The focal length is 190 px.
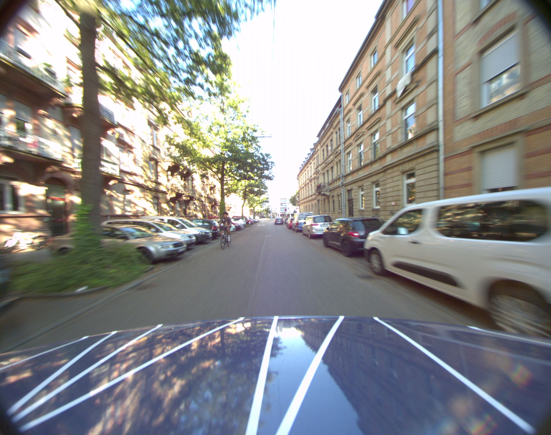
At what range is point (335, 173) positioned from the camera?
23.0 meters

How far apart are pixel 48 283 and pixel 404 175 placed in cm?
1503

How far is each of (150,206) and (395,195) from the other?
69.0 feet

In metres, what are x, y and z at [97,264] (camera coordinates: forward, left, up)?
(4.98, 4.61, -1.14)

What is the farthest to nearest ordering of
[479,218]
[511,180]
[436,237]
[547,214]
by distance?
1. [511,180]
2. [436,237]
3. [479,218]
4. [547,214]

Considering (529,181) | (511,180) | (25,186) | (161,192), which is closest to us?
(529,181)

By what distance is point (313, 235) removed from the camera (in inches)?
505

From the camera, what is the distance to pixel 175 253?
279 inches

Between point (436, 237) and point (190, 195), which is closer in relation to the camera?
point (436, 237)

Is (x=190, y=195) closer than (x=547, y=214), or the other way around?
(x=547, y=214)

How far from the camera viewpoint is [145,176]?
1840cm

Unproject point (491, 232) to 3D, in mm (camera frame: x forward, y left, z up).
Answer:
(2348, -2605, -156)

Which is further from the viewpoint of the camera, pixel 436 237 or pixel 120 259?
pixel 120 259

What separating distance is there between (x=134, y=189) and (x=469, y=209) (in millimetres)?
20793

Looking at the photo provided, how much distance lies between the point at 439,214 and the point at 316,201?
31394 millimetres

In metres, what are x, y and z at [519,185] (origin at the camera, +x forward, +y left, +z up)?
(6.16, -7.73, 1.09)

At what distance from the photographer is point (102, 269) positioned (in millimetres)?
5007

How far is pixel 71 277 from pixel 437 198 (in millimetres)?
13424

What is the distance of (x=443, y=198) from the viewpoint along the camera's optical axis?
8.90 m

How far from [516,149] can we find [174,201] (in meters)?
27.1

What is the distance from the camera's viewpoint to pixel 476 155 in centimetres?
740

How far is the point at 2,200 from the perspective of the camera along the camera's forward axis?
982 centimetres

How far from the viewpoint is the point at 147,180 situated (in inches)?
735
